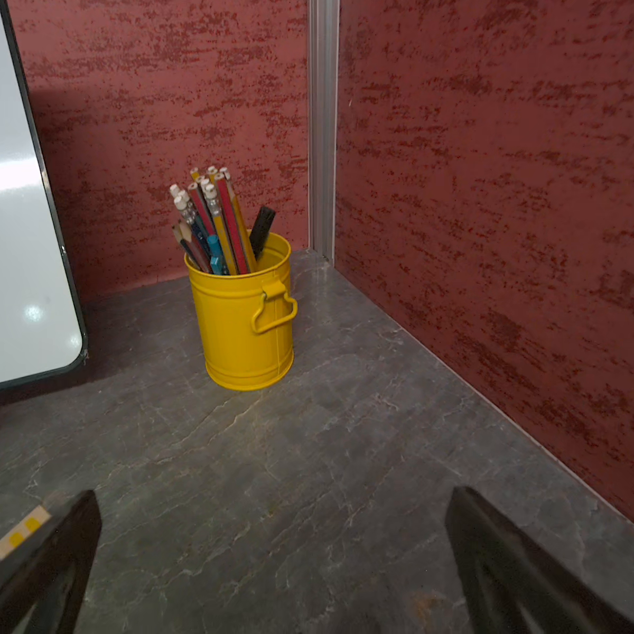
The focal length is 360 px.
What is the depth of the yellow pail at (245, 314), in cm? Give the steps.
Actual size ~ 8.9 cm
Edges: (198, 324), (297, 304)
Apparent size = sqrt((297 - 198)**2 + (324 - 304)**2) = 101 px
Distance from the camera = focal length * actual size / apparent size = 360 * 8.9 / 101 = 31.7 cm
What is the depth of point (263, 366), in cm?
32.6
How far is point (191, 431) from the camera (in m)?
0.304
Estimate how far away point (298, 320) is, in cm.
42.1
